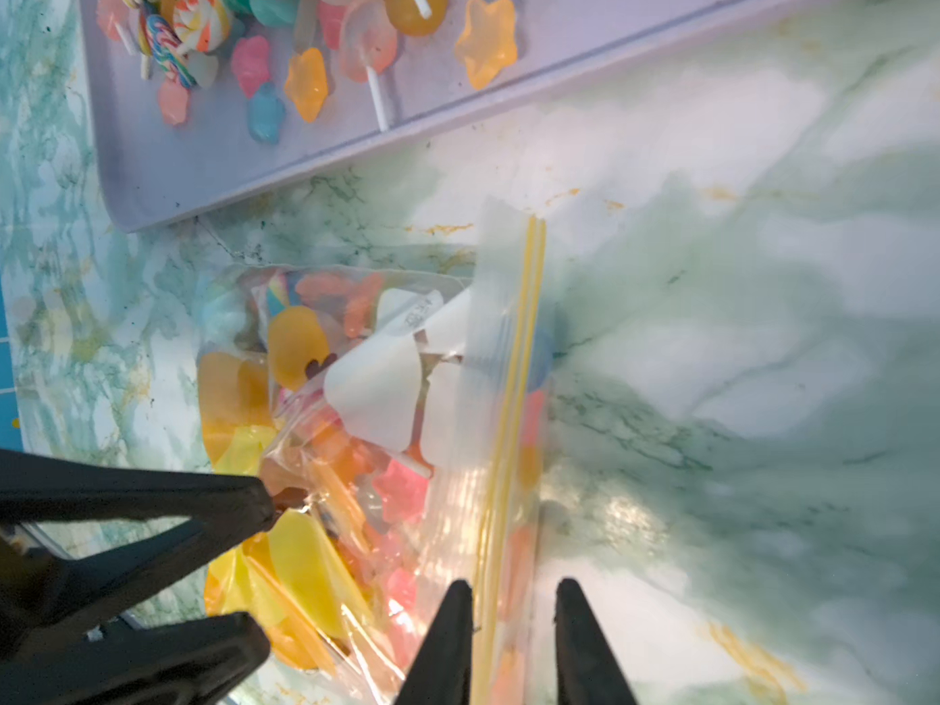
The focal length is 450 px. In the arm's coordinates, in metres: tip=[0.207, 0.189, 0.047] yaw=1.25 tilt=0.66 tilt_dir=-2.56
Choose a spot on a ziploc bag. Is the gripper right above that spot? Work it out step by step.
Ziploc bag: at (374, 379)
Spot straight below the gripper: (577, 527)
Offset right in the image ≈ -0.056 m
Offset up in the image ≈ 0.038 m
Image right, in the arm's axes = (cos(yaw), sin(yaw)) = (cos(1.25), sin(1.25)) = (0.315, 0.949)
Image up, in the arm's axes = (-sin(yaw), cos(yaw)) = (-0.949, 0.315)
Move = offset right × image right + offset up × image up = -0.056 × (0.315, 0.949) + 0.038 × (-0.949, 0.315) = (-0.054, -0.041) m
Target = tip + move = (0.207, 0.189) + (-0.054, -0.041) = (0.153, 0.148) m
Length of the move = √((-0.054)² + (-0.041)²) = 0.068 m
Lined up (within 0.02 m)? 0.068 ≥ 0.02, so no
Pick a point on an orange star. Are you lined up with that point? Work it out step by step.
Orange star: at (486, 44)
Spot straight below the gripper: (577, 527)
Offset right in the image ≈ -0.024 m
Offset up in the image ≈ 0.126 m
Image right, in the arm's axes = (cos(yaw), sin(yaw)) = (cos(1.25), sin(1.25)) = (0.315, 0.949)
Image up, in the arm's axes = (-sin(yaw), cos(yaw)) = (-0.949, 0.315)
Move = offset right × image right + offset up × image up = -0.024 × (0.315, 0.949) + 0.126 × (-0.949, 0.315) = (-0.127, 0.017) m
Target = tip + move = (0.207, 0.189) + (-0.127, 0.017) = (0.080, 0.206) m
Length of the move = √((-0.127)² + 0.017²) = 0.128 m
Lined up (within 0.02 m)? 0.128 ≥ 0.02, so no
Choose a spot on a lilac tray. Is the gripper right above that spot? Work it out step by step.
Lilac tray: at (608, 8)
Spot straight below the gripper: (577, 527)
Offset right in the image ≈ 0.008 m
Offset up in the image ≈ 0.127 m
Image right, in the arm's axes = (cos(yaw), sin(yaw)) = (cos(1.25), sin(1.25)) = (0.315, 0.949)
Image up, in the arm's axes = (-sin(yaw), cos(yaw)) = (-0.949, 0.315)
Move = offset right × image right + offset up × image up = 0.008 × (0.315, 0.949) + 0.127 × (-0.949, 0.315) = (-0.118, 0.048) m
Target = tip + move = (0.207, 0.189) + (-0.118, 0.048) = (0.089, 0.237) m
Length of the move = √((-0.118)² + 0.048²) = 0.127 m
Lined up (within 0.02 m)? 0.127 ≥ 0.02, so no
